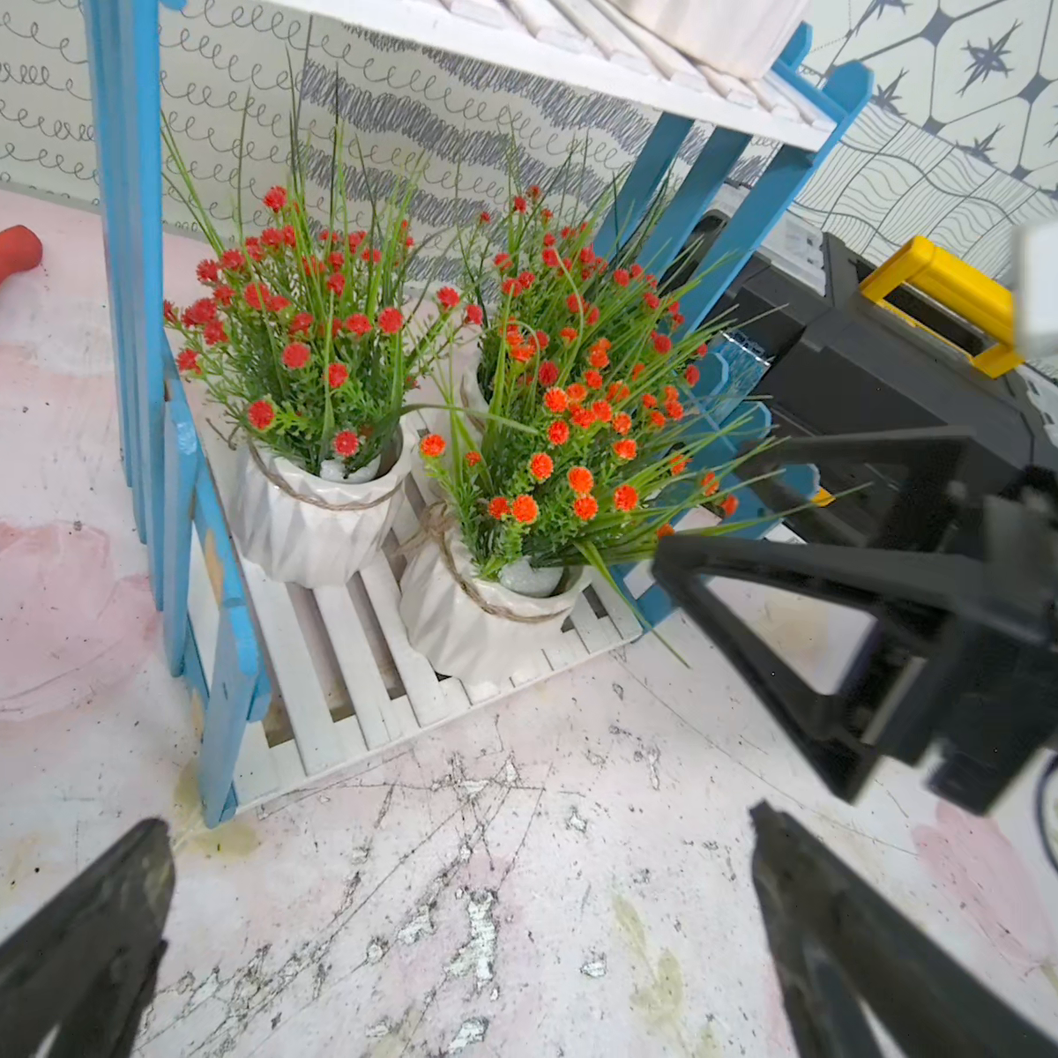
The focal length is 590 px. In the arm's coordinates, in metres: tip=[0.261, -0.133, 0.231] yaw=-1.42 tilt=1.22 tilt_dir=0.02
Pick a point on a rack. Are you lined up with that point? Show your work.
Rack: at (231, 626)
Spot straight below the gripper: (282, 994)
Error right in the image: about -0.047 m
Error up in the image: about 0.057 m
Image right, in the arm's axes = (cos(yaw), sin(yaw)) = (cos(-1.42), sin(-1.42)) = (0.150, -0.989)
Image up, in the arm's axes = (-sin(yaw), cos(yaw)) = (0.989, 0.150)
Move = error right * image right + error up * image up = -0.047 * (0.150, -0.989) + 0.057 * (0.989, 0.150) = (0.049, 0.055) m
New position = tip + move = (0.261, -0.133) + (0.049, 0.055) = (0.310, -0.078) m
Distance to move = sqrt(0.049^2 + 0.055^2) = 0.074 m
Lined up (within 0.02 m)? 0.074 >= 0.02, so no
